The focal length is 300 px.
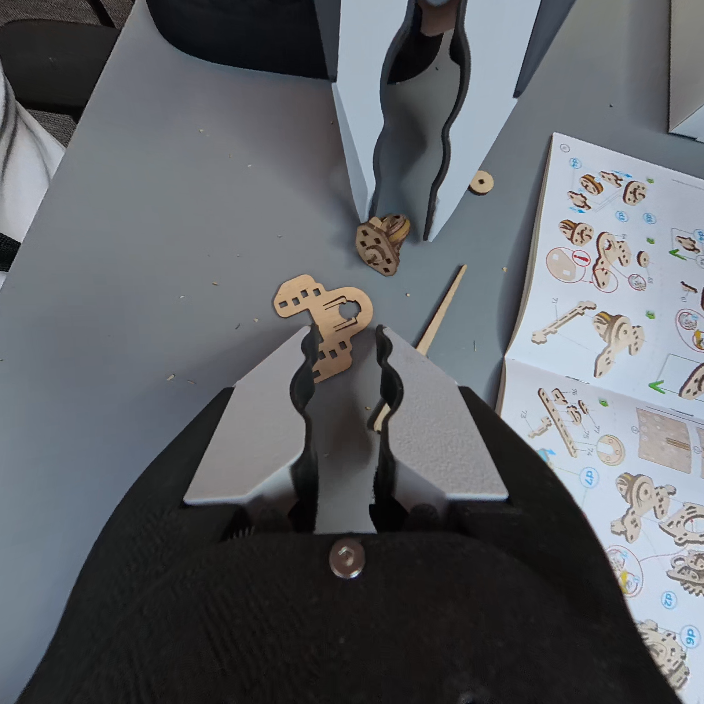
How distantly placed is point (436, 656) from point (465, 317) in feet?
0.484

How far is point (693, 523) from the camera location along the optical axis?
5.76 inches

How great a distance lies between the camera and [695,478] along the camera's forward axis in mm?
149

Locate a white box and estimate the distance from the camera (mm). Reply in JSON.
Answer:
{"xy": [685, 76], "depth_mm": 188}

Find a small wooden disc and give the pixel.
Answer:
(480,183)

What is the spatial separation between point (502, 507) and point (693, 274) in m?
0.206

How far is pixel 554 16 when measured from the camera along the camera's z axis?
0.102 meters

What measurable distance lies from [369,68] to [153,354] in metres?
0.161

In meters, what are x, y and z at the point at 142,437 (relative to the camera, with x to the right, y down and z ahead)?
(-0.102, 0.042, 0.144)

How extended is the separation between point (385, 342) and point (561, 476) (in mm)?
115

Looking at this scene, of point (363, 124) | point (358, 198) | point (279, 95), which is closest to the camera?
point (363, 124)

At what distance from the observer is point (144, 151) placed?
0.560 ft

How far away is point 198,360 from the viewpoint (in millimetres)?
152

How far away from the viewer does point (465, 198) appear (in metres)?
0.177

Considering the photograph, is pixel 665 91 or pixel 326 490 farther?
pixel 665 91

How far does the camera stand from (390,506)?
0.473ft

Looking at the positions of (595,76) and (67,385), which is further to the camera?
(595,76)

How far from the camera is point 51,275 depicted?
0.509 feet

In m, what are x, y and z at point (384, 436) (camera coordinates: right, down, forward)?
(0.009, 0.022, 0.078)
